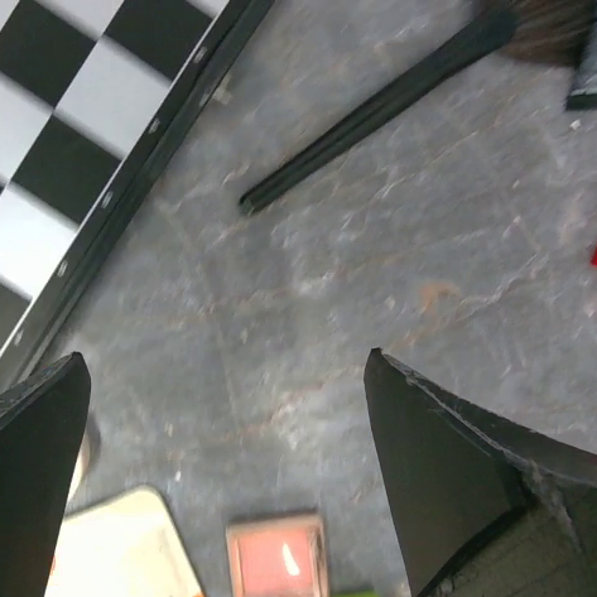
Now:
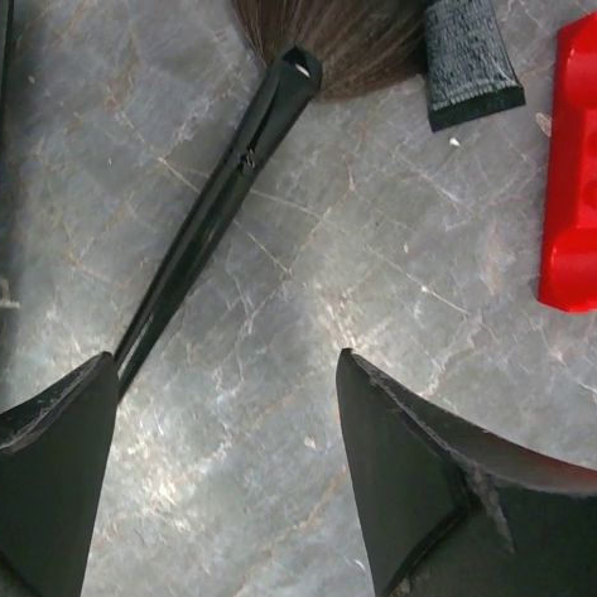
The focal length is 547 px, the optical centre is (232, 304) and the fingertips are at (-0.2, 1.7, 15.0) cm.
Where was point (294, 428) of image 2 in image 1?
[384, 285]
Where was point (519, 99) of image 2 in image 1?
out of view
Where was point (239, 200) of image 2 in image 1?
[422, 92]
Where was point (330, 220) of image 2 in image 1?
[474, 139]
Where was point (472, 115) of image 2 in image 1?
out of view
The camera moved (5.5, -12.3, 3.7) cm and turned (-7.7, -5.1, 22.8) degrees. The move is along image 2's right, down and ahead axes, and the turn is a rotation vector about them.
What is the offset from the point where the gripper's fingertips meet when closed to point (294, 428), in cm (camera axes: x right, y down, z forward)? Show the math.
Match in image 1: (384, 285)
Lens distortion: small
With the camera's turn undone = (384, 285) rotated by (7.7, 5.1, -22.8) degrees = (405, 140)
Parallax in y = 140 - 428 = -288 px
Pixels from centre = 140 - 304 = -164 px
Depth = (focal length * move down - pixels from centre * move ahead) / parallax = (547 * (-12.3) - (-164) * 3.7) / (-288) = (-6728.1 - (-606.8)) / (-288) = -6121.3 / (-288) = 21.3 cm
Right of the camera = (x - centre x) * depth / focal length = (294 - 232) * 21.3 / 547 = 2.4 cm
Down from the camera = (y - centre y) * depth / focal length = (428 - 304) * 21.3 / 547 = 4.8 cm
Offset = (right, down, depth) - fingertips = (2.4, 4.8, 21.3) - (-0.2, 1.7, 15.0) = (2.6, 3.1, 6.3) cm
Between the fingers? no
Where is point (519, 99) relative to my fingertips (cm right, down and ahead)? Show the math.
Match in image 1: out of view, so can't triangulate
Estimated depth ≈ 17.3 cm
Right of the camera ≈ 9.2 cm
Down from the camera ≈ -6.6 cm
Offset = (right, down, depth) - fingertips = (9.2, -6.6, 17.3) - (-0.2, 1.7, 15.0) = (9.4, -8.3, 2.3) cm
Between the fingers? no
